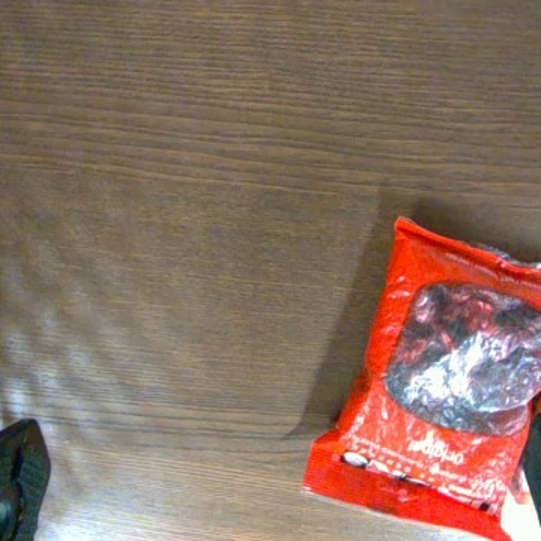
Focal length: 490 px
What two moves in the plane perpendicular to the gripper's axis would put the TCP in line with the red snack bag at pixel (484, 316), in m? 0.099 metres to the right / 0.057 metres down.
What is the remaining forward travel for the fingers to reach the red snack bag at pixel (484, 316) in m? 0.141 metres.
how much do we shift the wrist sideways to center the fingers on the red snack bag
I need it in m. 0.099 metres to the right.
